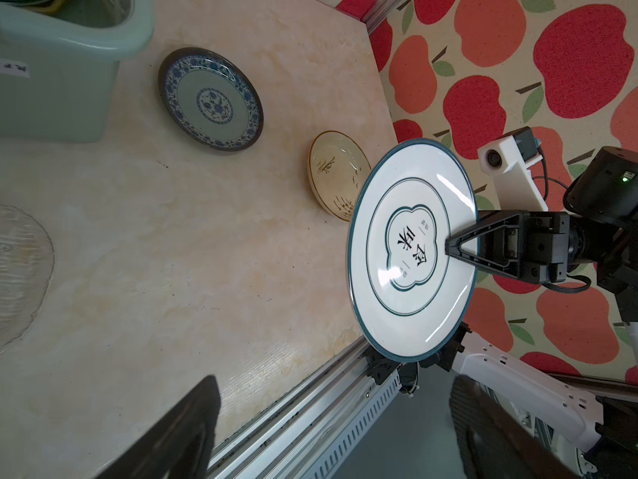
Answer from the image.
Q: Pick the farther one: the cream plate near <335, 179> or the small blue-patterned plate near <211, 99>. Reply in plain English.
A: The cream plate is farther.
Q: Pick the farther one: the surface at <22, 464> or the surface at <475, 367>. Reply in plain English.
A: The surface at <475, 367> is farther.
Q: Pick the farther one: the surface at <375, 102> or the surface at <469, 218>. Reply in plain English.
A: The surface at <375, 102> is farther.
